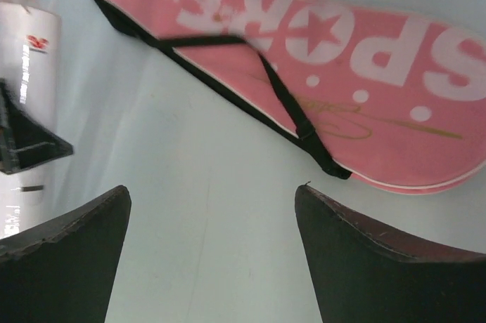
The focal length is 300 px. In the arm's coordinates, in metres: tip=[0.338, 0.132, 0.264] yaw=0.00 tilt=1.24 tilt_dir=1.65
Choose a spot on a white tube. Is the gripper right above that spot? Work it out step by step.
White tube: pixel (28, 26)
Going straight down, the gripper lands at: (264, 235)
Offset right in the picture ≈ -0.223 m
Offset up in the picture ≈ 0.213 m
Picture right, in the arm's axes = (cos(yaw), sin(yaw)) = (cos(0.00), sin(0.00)) = (1.000, 0.000)
Picture up, in the arm's axes = (-sin(yaw), cos(yaw)) = (0.000, 1.000)
Move = offset right × picture right + offset up × picture up = -0.223 × (1.000, 0.000) + 0.213 × (0.000, 1.000) = (-0.223, 0.213) m
New position = tip + move = (0.338, 0.132) + (-0.223, 0.213) = (0.115, 0.345) m
Distance to move = √((-0.223)² + 0.213²) = 0.308 m
Lined up (within 0.02 m)? 0.308 ≥ 0.02, so no
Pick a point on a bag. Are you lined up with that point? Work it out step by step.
Bag: pixel (390, 77)
Going straight down, the gripper lands at: (264, 235)
Offset right in the picture ≈ 0.180 m
Offset up in the picture ≈ 0.194 m
Picture right, in the arm's axes = (cos(yaw), sin(yaw)) = (cos(0.00), sin(0.00)) = (1.000, 0.000)
Picture up, in the arm's axes = (-sin(yaw), cos(yaw)) = (0.000, 1.000)
Move = offset right × picture right + offset up × picture up = 0.180 × (1.000, 0.000) + 0.194 × (0.000, 1.000) = (0.180, 0.194) m
New position = tip + move = (0.338, 0.132) + (0.180, 0.194) = (0.518, 0.326) m
Distance to move = √(0.180² + 0.194²) = 0.265 m
Lined up (within 0.02 m)? 0.265 ≥ 0.02, so no
